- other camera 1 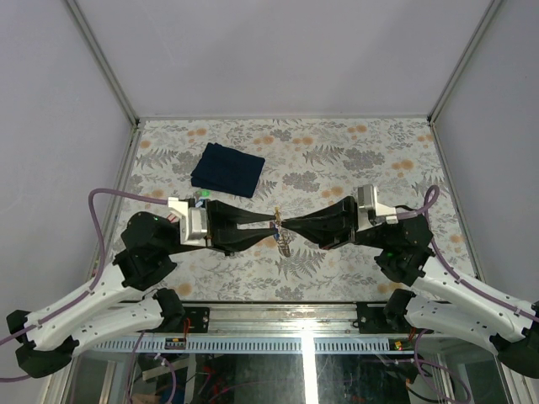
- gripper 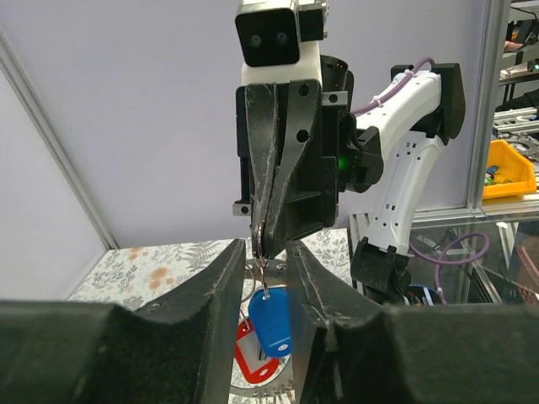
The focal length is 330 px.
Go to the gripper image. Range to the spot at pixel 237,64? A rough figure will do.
71 cm
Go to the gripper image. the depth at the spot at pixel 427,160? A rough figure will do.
50 cm
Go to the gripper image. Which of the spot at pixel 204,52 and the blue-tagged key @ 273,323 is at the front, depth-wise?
the blue-tagged key @ 273,323
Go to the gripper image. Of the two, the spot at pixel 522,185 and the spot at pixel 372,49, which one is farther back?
the spot at pixel 522,185
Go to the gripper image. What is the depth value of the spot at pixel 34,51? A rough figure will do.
75 cm
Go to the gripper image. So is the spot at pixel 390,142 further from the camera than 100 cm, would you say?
nope
